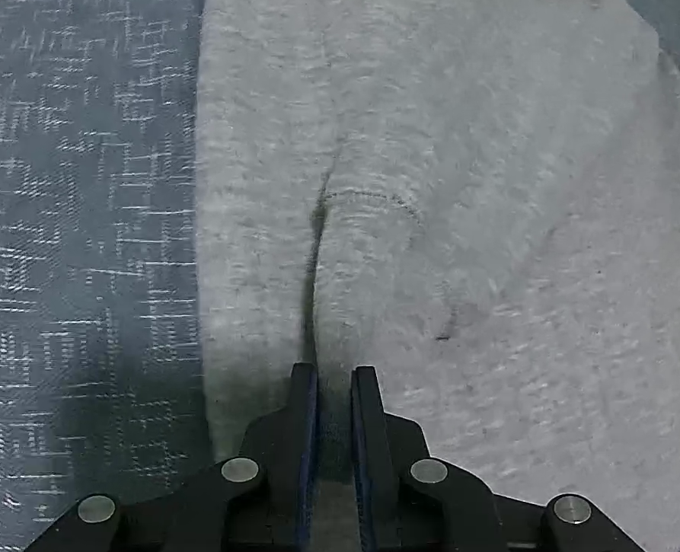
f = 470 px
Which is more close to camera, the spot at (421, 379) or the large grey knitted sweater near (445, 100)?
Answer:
spot at (421, 379)
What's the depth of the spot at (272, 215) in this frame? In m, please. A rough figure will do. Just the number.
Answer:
0.16
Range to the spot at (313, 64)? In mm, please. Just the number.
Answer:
184
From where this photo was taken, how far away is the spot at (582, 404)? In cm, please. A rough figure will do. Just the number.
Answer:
19
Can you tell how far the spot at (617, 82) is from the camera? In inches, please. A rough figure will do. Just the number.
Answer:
11
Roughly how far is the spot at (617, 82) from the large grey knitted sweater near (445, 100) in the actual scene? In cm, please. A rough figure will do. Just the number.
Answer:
19
